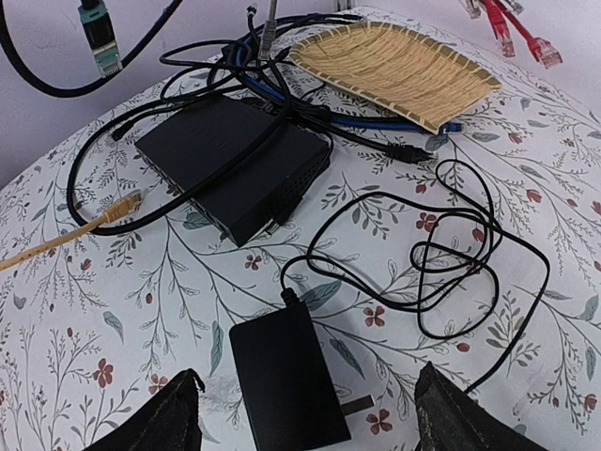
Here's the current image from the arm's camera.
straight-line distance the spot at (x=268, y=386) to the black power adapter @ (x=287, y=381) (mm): 10
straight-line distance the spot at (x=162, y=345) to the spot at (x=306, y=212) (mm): 136
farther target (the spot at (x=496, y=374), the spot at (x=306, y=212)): spot at (x=306, y=212)
